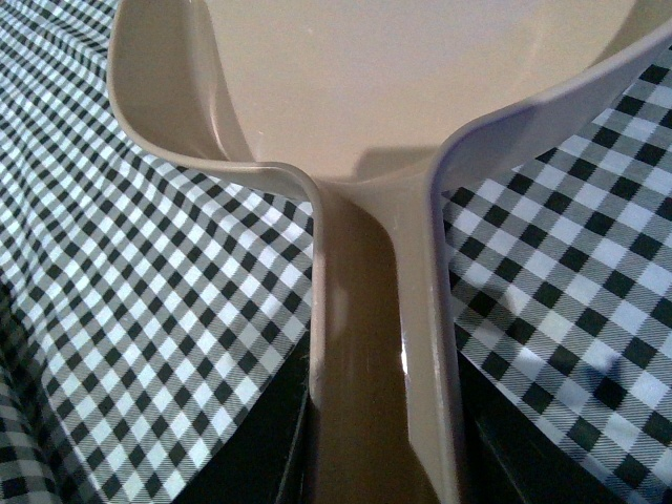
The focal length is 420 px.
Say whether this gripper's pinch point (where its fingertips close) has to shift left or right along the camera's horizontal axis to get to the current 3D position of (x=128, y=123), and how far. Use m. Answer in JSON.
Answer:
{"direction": "left", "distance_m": 0.080}

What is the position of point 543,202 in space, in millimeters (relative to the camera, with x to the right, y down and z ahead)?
(104, -28, 209)

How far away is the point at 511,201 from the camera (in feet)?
0.704

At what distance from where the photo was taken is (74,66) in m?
0.421

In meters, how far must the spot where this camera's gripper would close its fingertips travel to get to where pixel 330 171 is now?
0.097

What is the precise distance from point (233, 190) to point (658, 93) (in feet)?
0.804

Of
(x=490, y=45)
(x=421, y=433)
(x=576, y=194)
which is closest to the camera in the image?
(x=421, y=433)

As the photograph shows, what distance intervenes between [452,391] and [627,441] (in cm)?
14.0

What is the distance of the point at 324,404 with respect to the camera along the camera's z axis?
0.253 feet

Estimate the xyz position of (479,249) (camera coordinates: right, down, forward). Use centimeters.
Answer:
(7.3, -0.4, 21.1)

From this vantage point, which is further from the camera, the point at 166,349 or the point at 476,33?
the point at 166,349

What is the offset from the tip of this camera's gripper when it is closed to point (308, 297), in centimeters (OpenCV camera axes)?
(-2.3, 0.1, 12.8)

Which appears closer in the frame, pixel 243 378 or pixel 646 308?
pixel 646 308

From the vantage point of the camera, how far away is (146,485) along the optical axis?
0.749 ft

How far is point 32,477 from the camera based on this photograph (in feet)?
0.725

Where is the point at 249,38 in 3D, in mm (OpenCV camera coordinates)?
(-43, -109, 207)

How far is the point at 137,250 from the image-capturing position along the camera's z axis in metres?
0.294

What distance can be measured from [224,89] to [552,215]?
6.86 inches

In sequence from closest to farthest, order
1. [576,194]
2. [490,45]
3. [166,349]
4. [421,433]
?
[421,433], [490,45], [576,194], [166,349]

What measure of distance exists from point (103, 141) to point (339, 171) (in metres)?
0.277

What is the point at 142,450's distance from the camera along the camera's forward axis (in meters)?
0.237

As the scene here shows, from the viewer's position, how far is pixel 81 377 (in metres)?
0.269

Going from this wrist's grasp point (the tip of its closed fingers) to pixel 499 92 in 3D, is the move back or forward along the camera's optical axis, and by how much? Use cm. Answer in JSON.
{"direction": "forward", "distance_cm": 5.8}

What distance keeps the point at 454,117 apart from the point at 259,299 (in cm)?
14.5

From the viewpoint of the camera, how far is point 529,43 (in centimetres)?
15.8
